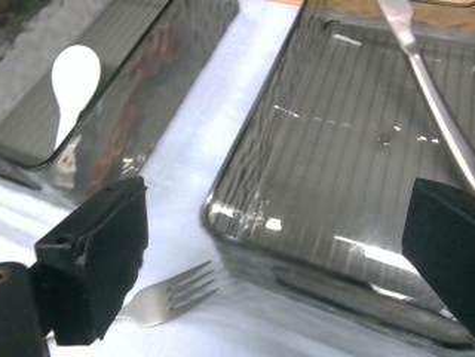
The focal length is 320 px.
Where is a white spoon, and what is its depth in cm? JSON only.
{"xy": [73, 79], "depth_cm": 27.2}
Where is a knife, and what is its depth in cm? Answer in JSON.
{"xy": [440, 112], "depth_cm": 21.2}
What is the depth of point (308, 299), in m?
0.169
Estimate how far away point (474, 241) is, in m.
0.070
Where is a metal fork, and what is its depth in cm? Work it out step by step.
Position in the image: (169, 296)
Edge pixels: (123, 319), (217, 278)
Size in the image = √((217 - 123)² + (319 - 278)²) = 103 px
True size ≈ 6.0 cm
Distance from the camera = focal length × true size / size in the image = 320 × 6.0 / 103 = 18.6 cm
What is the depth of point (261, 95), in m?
0.168
